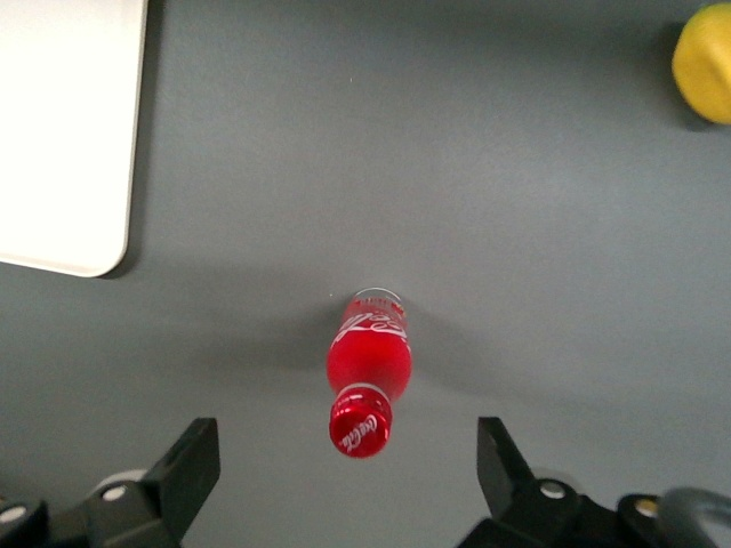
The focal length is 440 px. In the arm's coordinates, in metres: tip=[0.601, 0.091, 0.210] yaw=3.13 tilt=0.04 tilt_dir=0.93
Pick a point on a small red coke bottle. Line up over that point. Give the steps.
Small red coke bottle: pixel (370, 365)
Spot straight below the gripper: (351, 380)
Offset right in the image ≈ 0.007 m
Offset up in the image ≈ -0.006 m, ignoring height (the point only appears above the landing spot because of the viewpoint)
Image right, in the arm's axes = (cos(yaw), sin(yaw)) = (cos(3.13), sin(3.13)) = (-1.000, 0.012)
Image up, in the arm's axes = (-sin(yaw), cos(yaw)) = (-0.012, -1.000)
Move = offset right · image right + offset up · image up = 0.007 · (-1.000, 0.012) + (-0.006) · (-0.012, -1.000) = (-0.007, 0.006) m
Goal = tip + move = (0.601, 0.091) + (-0.007, 0.006) = (0.594, 0.097) m
Length of the move = √((-0.007)² + 0.006²) = 0.009 m
Lined up before moving (within 0.02 m)? 0.009 < 0.02, so yes
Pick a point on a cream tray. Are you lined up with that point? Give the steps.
Cream tray: pixel (69, 137)
Spot straight below the gripper: (351, 380)
Offset right in the image ≈ -0.235 m
Offset up in the image ≈ 0.135 m
Image right, in the arm's axes = (cos(yaw), sin(yaw)) = (cos(3.13), sin(3.13)) = (-1.000, 0.012)
Image up, in the arm's axes = (-sin(yaw), cos(yaw)) = (-0.012, -1.000)
Move = offset right · image right + offset up · image up = -0.235 · (-1.000, 0.012) + 0.135 · (-0.012, -1.000) = (0.233, -0.138) m
Goal = tip + move = (0.601, 0.091) + (0.233, -0.138) = (0.834, -0.047) m
Length of the move = √(0.233² + (-0.138)²) = 0.271 m
Lined up (within 0.02 m)? 0.271 ≥ 0.02, so no
